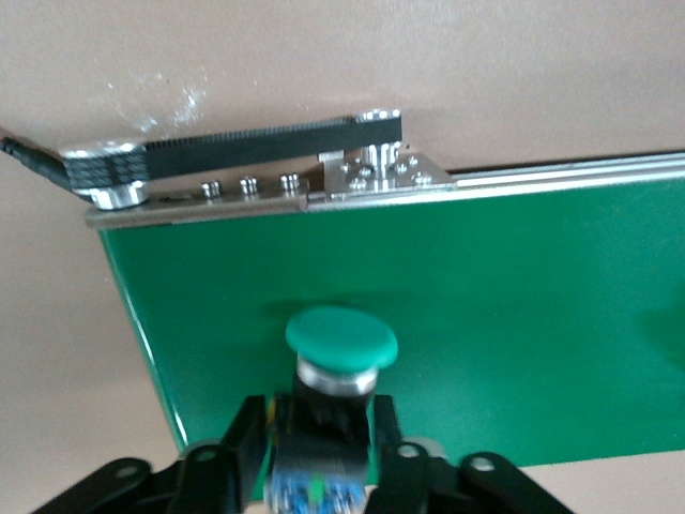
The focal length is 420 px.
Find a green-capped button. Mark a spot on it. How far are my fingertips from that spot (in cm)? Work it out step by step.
Where the fingertips would meet: pixel (319, 418), depth ≈ 16.4 cm
Green-capped button: pixel (346, 342), depth ≈ 14.8 cm
Ahead = object depth - fingertip depth = 14.8 - 16.4 = -1.6 cm
Right of the fingertips ≈ 1.0 cm
Down from the fingertips ≈ -3.4 cm
Total distance = √(ahead² + right² + down²) = √((-1.6)² + 1.0² + (-3.4)²) = 3.9 cm
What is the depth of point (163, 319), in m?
0.168
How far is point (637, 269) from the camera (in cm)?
16.6
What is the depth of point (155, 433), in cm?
28.0
